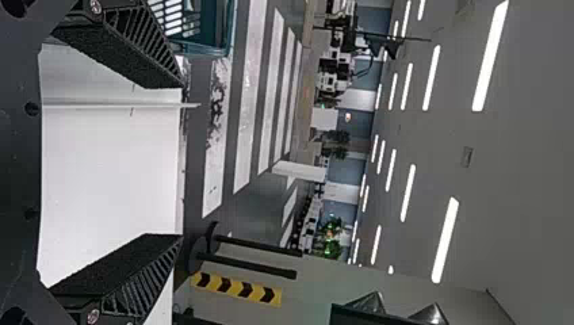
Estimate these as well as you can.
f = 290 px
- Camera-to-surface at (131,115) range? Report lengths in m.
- roughly 0.46 meters
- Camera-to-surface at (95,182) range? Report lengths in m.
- roughly 0.41 meters
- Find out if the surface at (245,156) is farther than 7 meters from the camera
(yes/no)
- no
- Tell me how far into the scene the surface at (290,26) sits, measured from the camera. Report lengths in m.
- roughly 4.77 meters
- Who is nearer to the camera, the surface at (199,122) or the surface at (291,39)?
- the surface at (199,122)
